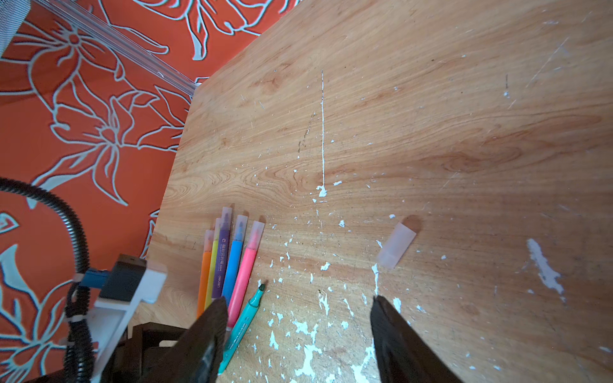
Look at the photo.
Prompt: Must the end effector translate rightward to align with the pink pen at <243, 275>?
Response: No.

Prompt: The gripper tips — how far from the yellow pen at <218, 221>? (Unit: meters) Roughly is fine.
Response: ~0.30 meters.

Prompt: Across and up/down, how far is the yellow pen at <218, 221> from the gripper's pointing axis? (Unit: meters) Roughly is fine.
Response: Left by 0.13 meters, then down by 0.12 meters.

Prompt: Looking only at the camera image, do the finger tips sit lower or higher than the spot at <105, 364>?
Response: Higher.

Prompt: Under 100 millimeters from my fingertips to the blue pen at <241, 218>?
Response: No.

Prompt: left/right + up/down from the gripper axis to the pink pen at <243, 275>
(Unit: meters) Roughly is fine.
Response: Left by 0.07 meters, then down by 0.14 meters.

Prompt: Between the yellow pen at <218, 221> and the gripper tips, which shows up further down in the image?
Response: The gripper tips.

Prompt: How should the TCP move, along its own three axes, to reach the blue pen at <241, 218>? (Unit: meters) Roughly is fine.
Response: Left by 0.08 meters, then down by 0.10 meters, then forward by 0.21 meters.

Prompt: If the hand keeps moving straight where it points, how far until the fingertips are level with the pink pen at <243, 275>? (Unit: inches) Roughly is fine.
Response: ~6 inches.

